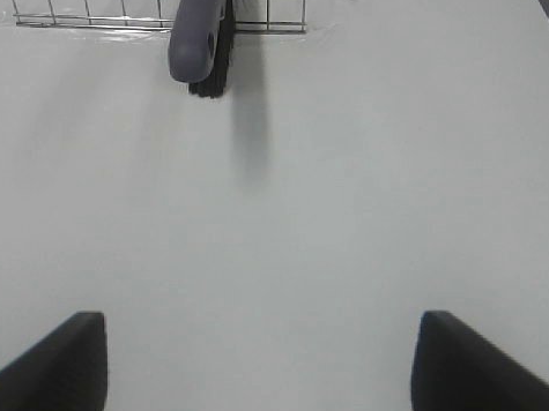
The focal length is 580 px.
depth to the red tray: No red tray visible.
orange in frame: No.
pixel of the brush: (201, 17)
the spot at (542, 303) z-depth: 15.8 inches.
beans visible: No.
